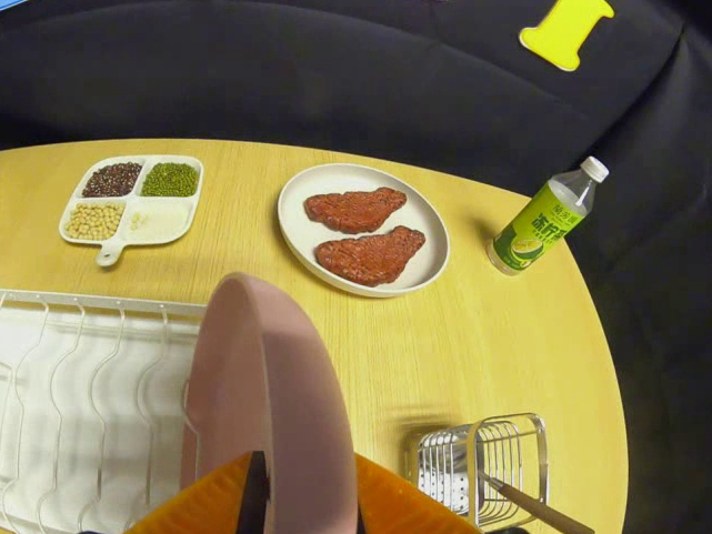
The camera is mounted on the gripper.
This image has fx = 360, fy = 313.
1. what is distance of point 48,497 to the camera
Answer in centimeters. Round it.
14
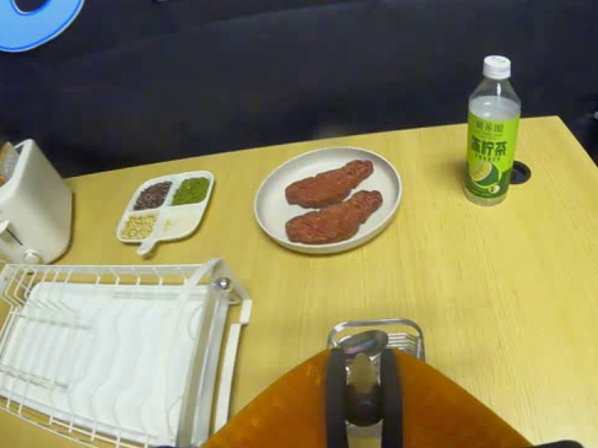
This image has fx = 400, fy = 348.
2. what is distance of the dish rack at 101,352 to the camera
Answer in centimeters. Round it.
43
